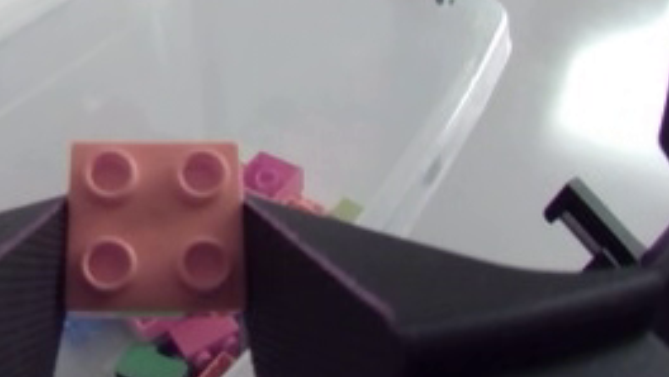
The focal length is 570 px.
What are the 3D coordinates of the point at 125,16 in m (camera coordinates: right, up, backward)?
(-0.107, 0.088, -0.272)

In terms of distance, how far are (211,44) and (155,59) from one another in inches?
1.55

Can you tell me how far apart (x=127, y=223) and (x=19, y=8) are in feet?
0.588

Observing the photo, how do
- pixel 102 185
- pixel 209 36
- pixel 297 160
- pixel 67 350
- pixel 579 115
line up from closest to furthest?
1. pixel 102 185
2. pixel 67 350
3. pixel 209 36
4. pixel 297 160
5. pixel 579 115

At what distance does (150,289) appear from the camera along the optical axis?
9.3cm

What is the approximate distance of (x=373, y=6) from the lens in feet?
0.899

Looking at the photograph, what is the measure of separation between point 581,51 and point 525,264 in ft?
0.922

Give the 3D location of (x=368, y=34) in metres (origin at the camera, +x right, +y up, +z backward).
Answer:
(0.019, 0.077, -0.286)

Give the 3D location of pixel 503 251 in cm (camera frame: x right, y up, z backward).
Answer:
(11.5, -4.6, -37.7)

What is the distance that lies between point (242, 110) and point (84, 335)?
16.7 cm

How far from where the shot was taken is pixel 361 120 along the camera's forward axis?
322 millimetres

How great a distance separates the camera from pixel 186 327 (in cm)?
28.2

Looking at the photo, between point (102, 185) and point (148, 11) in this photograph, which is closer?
point (102, 185)

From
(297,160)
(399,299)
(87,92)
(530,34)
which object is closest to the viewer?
(399,299)

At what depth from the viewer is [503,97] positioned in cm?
48.6

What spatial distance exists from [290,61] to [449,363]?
285 millimetres

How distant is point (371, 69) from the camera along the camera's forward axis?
30.0cm

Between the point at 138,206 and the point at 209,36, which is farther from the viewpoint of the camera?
the point at 209,36

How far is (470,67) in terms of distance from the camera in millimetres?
209

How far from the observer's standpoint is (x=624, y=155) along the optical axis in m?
0.447

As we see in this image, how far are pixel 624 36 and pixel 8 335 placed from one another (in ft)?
2.152

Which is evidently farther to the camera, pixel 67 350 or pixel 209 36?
pixel 209 36

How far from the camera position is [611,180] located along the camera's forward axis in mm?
428
